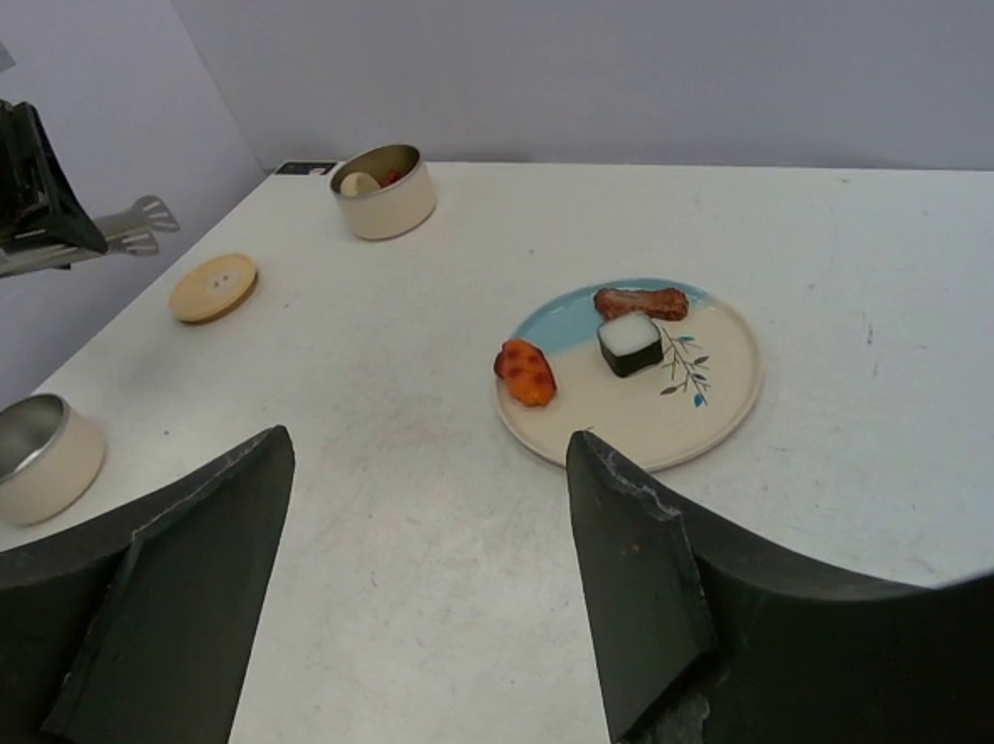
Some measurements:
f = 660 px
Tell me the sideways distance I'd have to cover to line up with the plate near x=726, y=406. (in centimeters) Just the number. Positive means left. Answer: -20.1
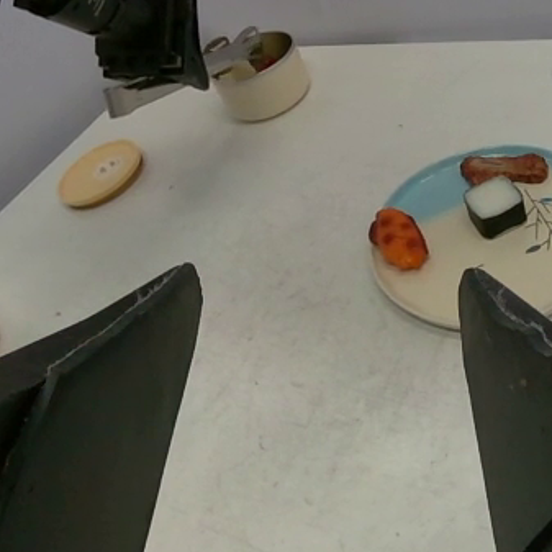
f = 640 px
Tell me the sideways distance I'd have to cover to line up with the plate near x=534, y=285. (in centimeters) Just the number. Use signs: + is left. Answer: -14.3
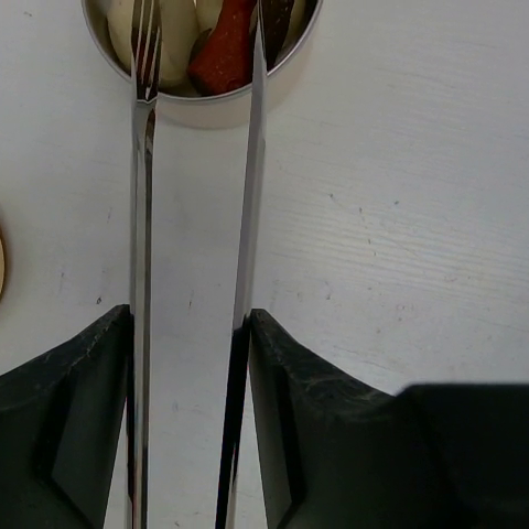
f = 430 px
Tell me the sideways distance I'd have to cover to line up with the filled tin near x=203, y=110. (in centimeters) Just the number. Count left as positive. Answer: -0.3
